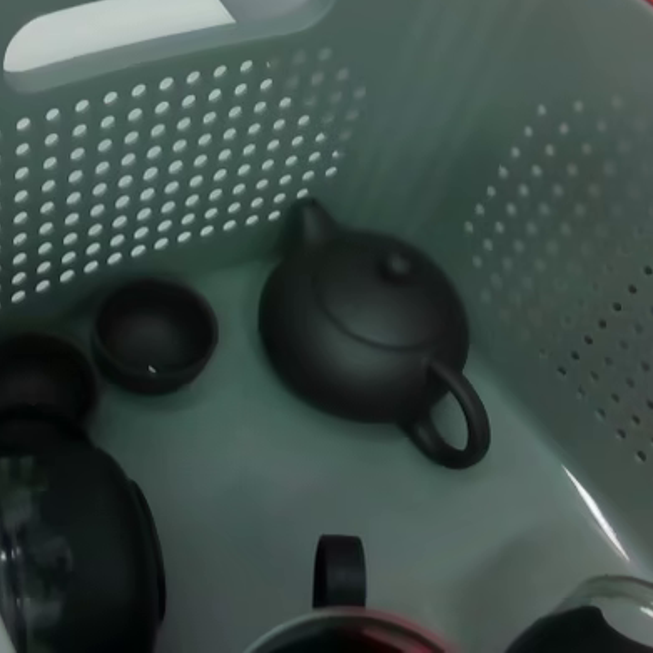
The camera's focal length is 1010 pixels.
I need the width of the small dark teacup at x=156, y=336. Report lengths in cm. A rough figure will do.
5cm

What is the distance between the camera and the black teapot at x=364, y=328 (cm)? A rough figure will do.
I'd estimate 37cm.

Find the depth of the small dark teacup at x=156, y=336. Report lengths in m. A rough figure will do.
I'd say 0.39m.

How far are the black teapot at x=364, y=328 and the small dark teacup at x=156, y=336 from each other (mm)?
Straight line: 81mm.

